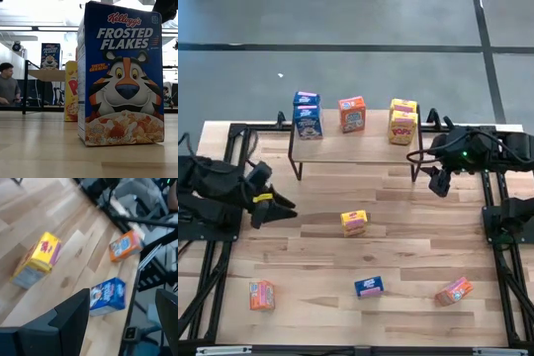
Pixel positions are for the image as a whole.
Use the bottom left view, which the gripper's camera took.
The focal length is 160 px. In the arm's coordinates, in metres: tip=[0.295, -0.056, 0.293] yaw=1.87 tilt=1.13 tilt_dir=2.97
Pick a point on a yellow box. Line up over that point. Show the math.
Yellow box: pixel (37, 259)
Going straight down, the gripper lands at: (1, 344)
Gap right in the picture ≈ -0.015 m, ignoring height (the point only appears right of the landing spot because of the viewpoint)
Gap up in the picture ≈ 0.120 m
Picture right, in the arm's axes = (cos(yaw), sin(yaw)) = (cos(1.87), sin(1.87)) = (-0.295, 0.956)
Picture up, in the arm's axes = (-sin(yaw), cos(yaw)) = (-0.956, -0.295)
Move = gap right × picture right + gap up × picture up = -0.015 × (-0.295, 0.956) + 0.120 × (-0.956, -0.295) = (-0.110, -0.050) m
Goal = tip + move = (0.295, -0.056) + (-0.110, -0.050) = (0.185, -0.106) m
Length of the move = √((-0.110)² + (-0.050)²) = 0.121 m
Lined up before the move (within 0.02 m)? 0.121 ≥ 0.02, so no
